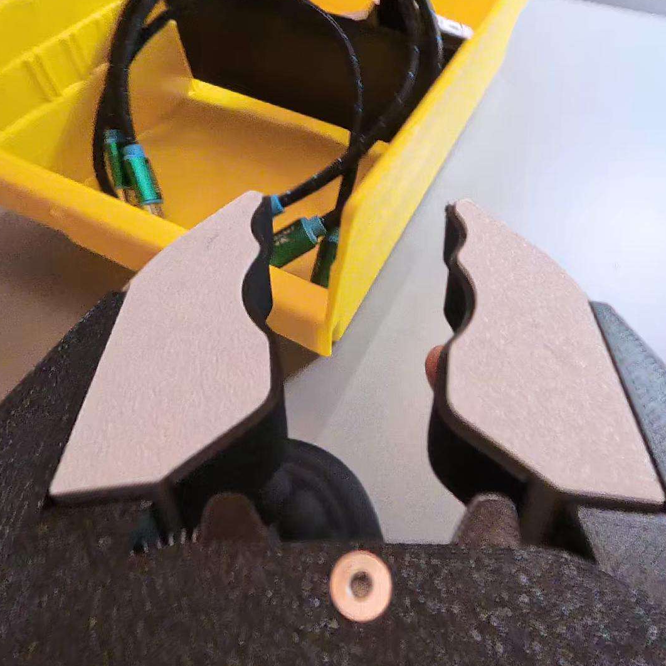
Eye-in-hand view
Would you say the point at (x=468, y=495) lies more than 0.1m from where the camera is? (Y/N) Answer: N
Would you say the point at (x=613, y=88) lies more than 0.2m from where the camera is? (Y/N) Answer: Y
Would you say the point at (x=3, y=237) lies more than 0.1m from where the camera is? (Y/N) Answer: Y
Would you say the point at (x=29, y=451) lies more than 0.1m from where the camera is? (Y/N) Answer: N
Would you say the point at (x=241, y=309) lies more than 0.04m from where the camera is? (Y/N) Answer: Y
